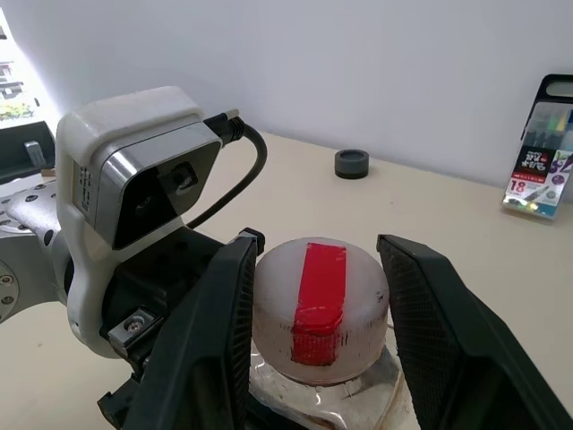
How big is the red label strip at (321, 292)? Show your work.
Actual size: about 3.1 cm
Opposite edges: (312, 364), (328, 245)
Apparent size = sqrt((328 - 312)^2 + (364 - 245)^2) = 120 px
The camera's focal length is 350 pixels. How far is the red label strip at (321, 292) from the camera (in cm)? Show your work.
Depth = focal length * actual size / apparent size = 350 * 3.1 / 120 = 9.0 cm
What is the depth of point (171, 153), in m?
0.109
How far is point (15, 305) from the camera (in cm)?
18.5
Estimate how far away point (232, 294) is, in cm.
6.9
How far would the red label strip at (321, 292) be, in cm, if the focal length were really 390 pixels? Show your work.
Depth = focal length * actual size / apparent size = 390 * 3.1 / 120 = 10.1 cm
